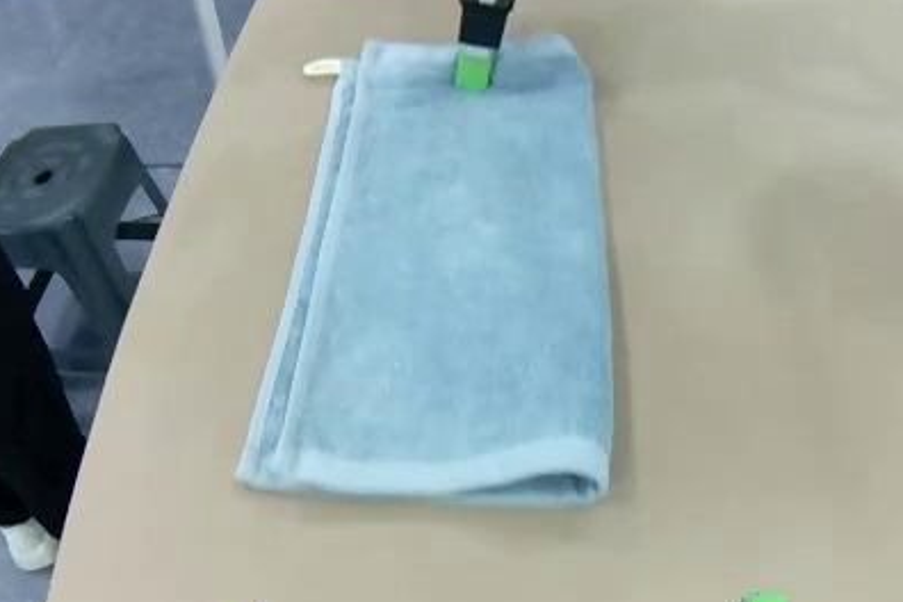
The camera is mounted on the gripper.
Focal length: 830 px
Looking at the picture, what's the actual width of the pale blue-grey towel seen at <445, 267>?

Approximately 17.5 cm

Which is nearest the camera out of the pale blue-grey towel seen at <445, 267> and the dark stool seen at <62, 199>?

The pale blue-grey towel

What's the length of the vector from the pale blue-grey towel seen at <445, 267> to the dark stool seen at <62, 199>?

Approximately 101.4 cm

